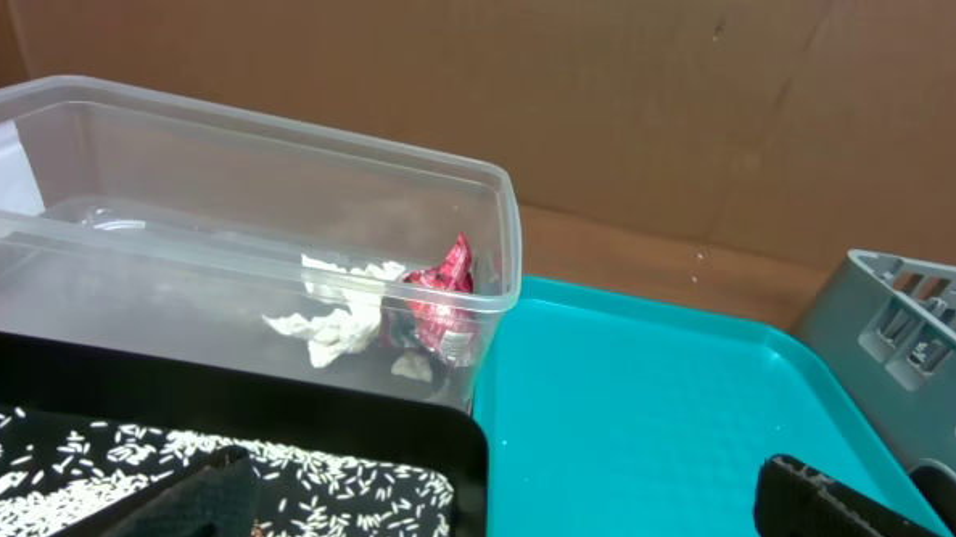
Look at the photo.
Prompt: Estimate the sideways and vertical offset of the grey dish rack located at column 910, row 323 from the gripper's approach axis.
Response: Move 12in right and 5in down.

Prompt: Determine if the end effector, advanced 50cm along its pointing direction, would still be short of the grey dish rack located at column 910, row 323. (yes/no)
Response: no

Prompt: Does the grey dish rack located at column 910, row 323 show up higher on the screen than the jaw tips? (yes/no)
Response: Yes.

